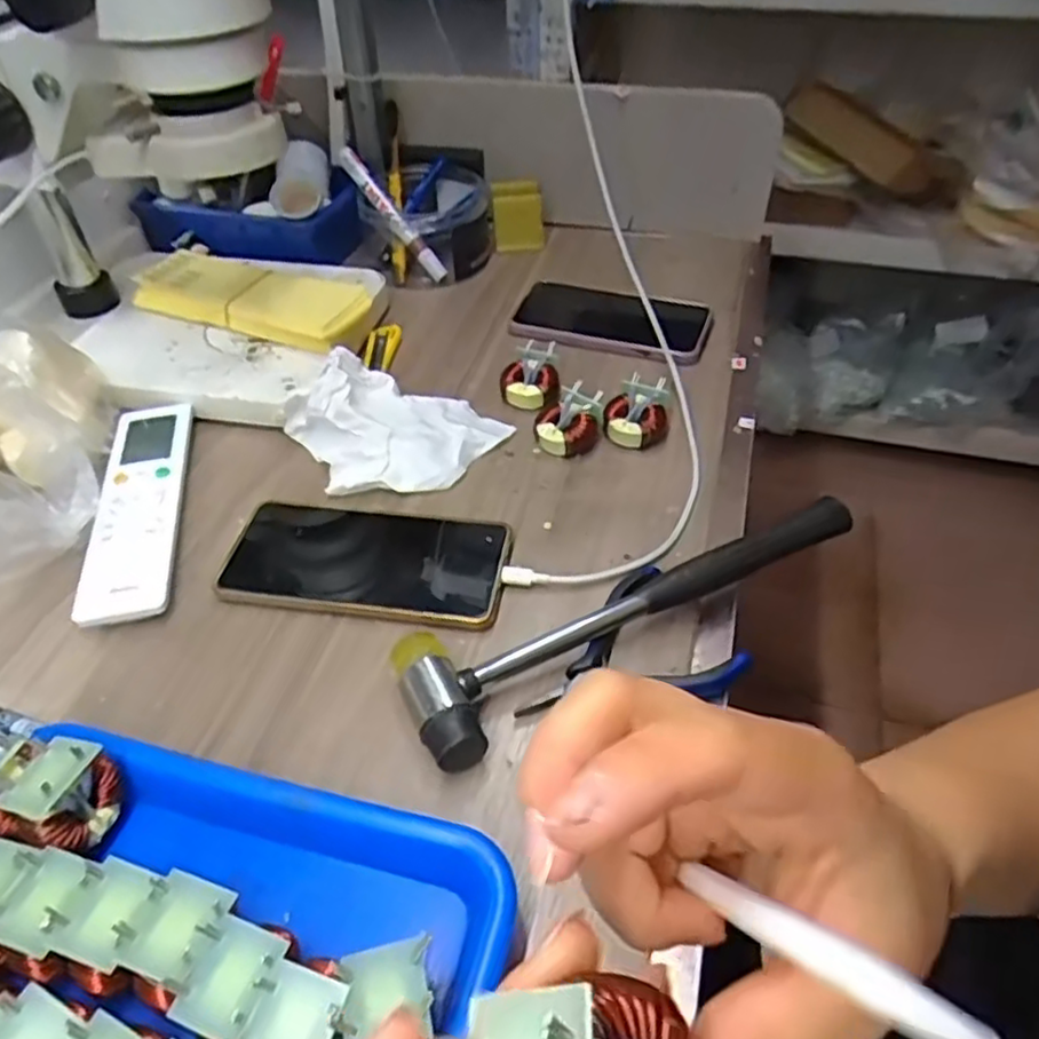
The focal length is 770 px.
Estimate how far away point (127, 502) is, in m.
0.482
